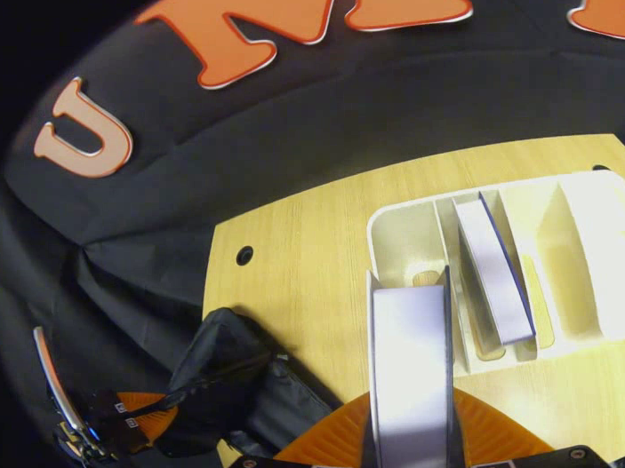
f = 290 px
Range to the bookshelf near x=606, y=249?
7.6 in
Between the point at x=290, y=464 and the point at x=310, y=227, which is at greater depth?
The point at x=310, y=227
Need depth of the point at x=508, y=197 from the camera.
11.4 in
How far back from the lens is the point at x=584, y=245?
8.3 in
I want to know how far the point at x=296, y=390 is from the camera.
16.3 in
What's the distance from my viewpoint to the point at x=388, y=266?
14.3 in
